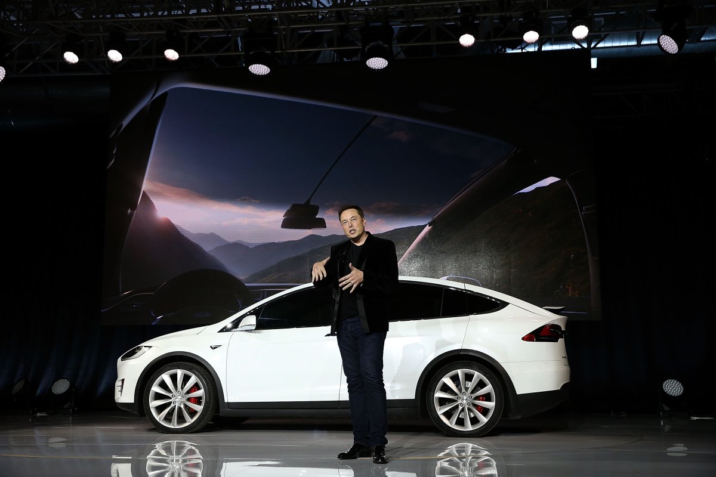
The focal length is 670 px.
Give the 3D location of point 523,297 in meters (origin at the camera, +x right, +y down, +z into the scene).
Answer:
(2.03, 0.72, 8.27)

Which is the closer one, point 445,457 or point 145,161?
point 445,457

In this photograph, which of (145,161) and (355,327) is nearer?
(355,327)

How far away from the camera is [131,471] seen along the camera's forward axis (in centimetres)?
425

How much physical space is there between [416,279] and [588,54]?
4316 millimetres

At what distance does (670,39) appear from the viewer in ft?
24.5

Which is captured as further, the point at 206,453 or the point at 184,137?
the point at 184,137

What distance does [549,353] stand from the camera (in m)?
5.82

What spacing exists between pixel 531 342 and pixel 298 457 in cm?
228

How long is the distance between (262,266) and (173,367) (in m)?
2.57

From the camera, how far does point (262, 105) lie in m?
9.15

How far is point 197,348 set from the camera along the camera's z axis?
6238 millimetres

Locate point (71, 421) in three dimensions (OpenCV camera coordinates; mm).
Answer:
(-3419, 2188, 8047)

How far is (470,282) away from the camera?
27.5 feet

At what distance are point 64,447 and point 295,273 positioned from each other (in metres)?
3.73

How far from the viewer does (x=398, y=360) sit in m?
5.96

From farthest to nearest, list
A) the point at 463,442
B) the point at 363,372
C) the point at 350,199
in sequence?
the point at 350,199 → the point at 463,442 → the point at 363,372

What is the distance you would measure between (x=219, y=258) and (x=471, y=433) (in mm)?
4243

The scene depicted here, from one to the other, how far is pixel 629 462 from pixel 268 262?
5.26 metres

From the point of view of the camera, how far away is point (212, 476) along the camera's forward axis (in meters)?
4.02

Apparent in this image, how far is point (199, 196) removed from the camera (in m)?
8.95

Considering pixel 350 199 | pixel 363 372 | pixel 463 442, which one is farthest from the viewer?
pixel 350 199

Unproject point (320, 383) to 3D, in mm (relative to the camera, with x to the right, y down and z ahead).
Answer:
(-338, 1296, 6020)
